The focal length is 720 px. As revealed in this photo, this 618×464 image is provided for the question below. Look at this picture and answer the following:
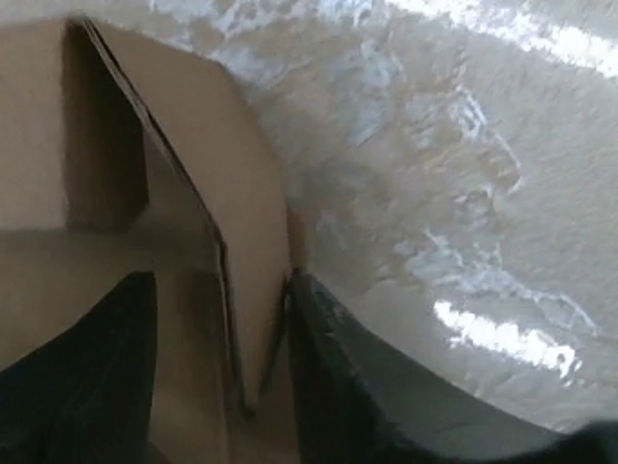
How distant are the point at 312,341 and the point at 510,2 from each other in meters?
0.09

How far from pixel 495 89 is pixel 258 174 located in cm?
5.5

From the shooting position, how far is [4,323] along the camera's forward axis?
162 mm

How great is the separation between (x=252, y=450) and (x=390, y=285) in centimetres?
5.0

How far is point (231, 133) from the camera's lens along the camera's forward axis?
0.455 feet

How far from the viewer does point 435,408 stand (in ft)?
0.27

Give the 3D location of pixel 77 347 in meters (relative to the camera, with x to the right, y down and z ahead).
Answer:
(-0.033, 0.016, 0.098)

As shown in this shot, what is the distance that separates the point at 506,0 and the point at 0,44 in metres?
0.11

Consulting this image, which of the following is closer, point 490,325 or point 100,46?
point 100,46

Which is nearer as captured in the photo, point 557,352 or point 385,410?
point 385,410

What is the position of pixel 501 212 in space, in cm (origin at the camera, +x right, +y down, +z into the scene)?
(4.2, -0.4, 16.3)

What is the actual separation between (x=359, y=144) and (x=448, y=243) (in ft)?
0.10

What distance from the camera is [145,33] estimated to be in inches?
6.13

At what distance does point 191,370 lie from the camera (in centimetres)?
16.3

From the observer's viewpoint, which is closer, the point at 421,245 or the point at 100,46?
the point at 100,46

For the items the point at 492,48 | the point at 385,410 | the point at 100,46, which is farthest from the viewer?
the point at 492,48

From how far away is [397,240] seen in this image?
0.17 m

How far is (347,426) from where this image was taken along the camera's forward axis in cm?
7.2

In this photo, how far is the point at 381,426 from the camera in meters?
0.07

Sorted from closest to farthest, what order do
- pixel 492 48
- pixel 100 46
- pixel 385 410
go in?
pixel 385 410 < pixel 100 46 < pixel 492 48

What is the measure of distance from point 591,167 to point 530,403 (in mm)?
56

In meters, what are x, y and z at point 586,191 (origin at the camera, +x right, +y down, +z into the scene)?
(0.060, -0.009, 0.161)

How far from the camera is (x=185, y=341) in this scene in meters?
0.16
